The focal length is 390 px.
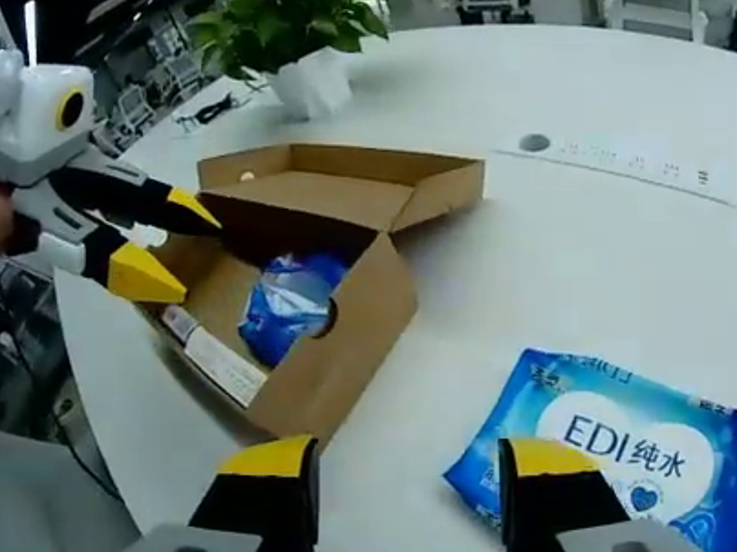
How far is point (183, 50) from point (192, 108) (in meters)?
5.042

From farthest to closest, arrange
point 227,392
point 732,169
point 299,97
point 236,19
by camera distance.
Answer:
1. point 299,97
2. point 236,19
3. point 732,169
4. point 227,392

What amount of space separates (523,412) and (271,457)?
161 mm

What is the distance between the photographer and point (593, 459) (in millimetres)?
165

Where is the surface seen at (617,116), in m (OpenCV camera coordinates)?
(0.327, -0.216, 0.404)

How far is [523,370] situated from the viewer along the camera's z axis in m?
0.217

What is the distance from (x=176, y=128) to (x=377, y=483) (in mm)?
1348

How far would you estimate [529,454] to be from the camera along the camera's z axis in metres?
0.084

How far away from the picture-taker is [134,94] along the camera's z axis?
164.73 inches

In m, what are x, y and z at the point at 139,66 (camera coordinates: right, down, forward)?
(-3.733, -3.258, 4.669)

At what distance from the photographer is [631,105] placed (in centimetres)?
41.1

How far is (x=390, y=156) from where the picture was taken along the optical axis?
42.1 cm

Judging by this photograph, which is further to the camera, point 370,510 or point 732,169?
point 732,169

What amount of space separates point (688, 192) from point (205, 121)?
46.02 inches

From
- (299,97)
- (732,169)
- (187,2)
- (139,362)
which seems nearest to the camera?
(732,169)

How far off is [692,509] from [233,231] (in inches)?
19.75

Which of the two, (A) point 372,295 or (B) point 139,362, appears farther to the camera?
(B) point 139,362

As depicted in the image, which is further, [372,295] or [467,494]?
[372,295]

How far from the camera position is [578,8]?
201.3 cm

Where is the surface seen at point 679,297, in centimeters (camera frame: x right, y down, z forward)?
(24.4, 1.8, 23.2)

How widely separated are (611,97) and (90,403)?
0.852 metres

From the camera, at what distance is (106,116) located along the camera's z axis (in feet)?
14.567

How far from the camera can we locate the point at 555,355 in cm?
21.1
